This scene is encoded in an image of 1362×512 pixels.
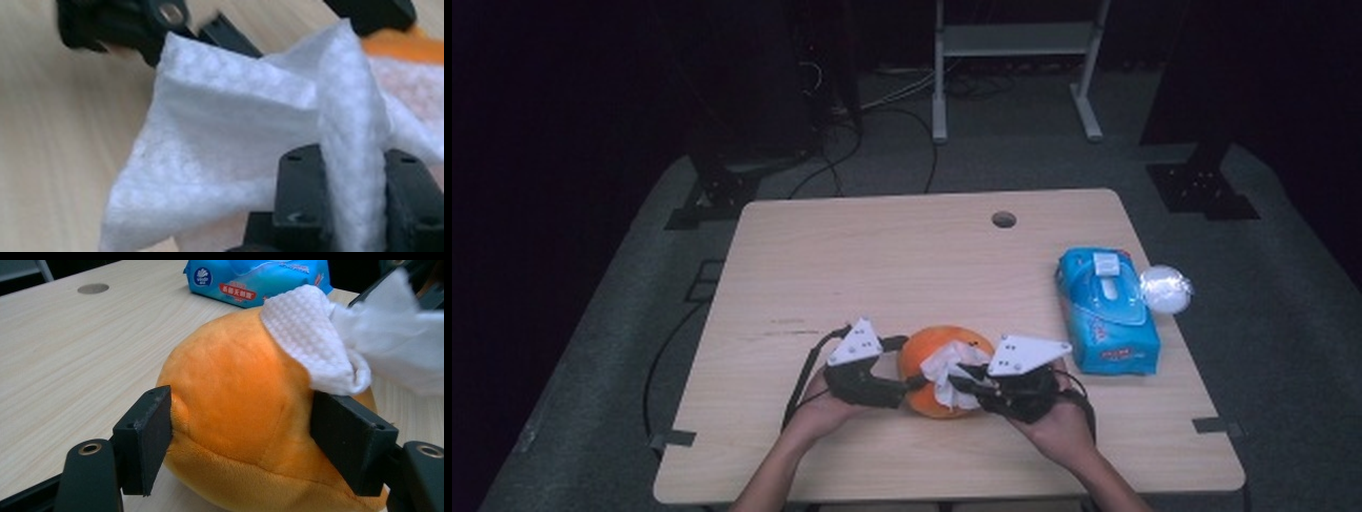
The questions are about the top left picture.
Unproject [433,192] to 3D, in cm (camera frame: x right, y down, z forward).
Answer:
(3.5, 1.1, 7.6)

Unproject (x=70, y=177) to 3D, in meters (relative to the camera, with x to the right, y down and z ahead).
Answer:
(-0.069, 0.024, 0.237)

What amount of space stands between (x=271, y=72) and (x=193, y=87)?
0.018m

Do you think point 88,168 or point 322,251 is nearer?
point 322,251

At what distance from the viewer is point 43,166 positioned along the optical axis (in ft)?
0.794

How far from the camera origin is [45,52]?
305 millimetres

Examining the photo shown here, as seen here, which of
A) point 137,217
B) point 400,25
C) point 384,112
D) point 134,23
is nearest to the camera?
point 384,112

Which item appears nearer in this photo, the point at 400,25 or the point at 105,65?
the point at 400,25

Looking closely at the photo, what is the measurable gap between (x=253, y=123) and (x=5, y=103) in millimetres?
199

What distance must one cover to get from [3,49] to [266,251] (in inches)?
11.00

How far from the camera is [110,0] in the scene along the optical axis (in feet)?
0.450

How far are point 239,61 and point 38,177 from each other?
0.159 m

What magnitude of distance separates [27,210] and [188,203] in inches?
5.27

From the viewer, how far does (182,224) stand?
4.64 inches

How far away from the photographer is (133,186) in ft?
0.395

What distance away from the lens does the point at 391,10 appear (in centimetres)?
17.1

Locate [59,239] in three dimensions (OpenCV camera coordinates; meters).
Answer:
(-0.067, 0.048, 0.213)

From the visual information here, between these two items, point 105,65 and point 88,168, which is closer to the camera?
point 88,168

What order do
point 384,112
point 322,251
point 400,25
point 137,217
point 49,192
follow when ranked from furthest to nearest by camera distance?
point 49,192
point 400,25
point 137,217
point 384,112
point 322,251

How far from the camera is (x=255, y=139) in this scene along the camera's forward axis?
11.9 centimetres

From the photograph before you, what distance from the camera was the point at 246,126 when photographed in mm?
116

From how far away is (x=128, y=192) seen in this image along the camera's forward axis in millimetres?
119

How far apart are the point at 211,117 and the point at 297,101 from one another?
2.3 centimetres
